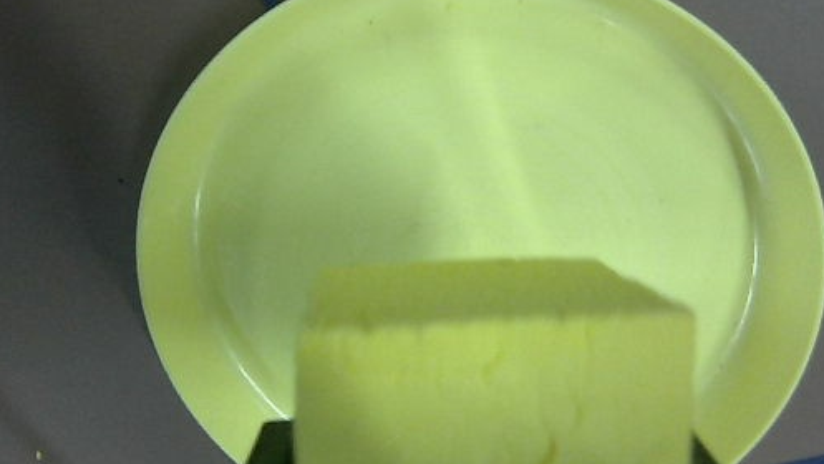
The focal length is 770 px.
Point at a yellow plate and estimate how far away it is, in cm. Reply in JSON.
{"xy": [448, 105], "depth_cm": 21.5}
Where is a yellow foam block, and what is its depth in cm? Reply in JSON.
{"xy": [493, 408], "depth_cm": 12.1}
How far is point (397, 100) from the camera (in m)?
0.216
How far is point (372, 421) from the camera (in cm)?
12.1
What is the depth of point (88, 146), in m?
0.233
